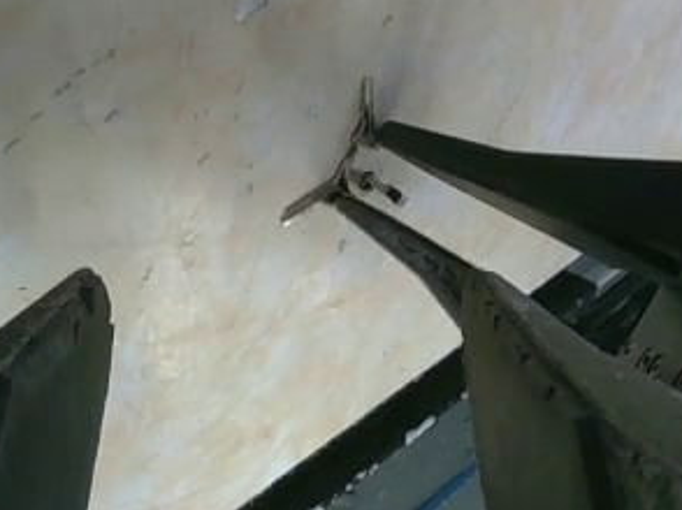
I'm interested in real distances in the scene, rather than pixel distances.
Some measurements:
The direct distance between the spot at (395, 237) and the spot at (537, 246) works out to 0.168 m.
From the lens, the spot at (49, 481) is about 0.113 m away.
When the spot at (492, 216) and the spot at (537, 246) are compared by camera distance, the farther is the spot at (537, 246).
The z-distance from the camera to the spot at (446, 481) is 0.416 m.
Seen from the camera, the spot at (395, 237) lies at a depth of 0.212 m.
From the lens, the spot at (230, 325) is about 0.224 m away.
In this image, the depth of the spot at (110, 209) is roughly 0.171 m.
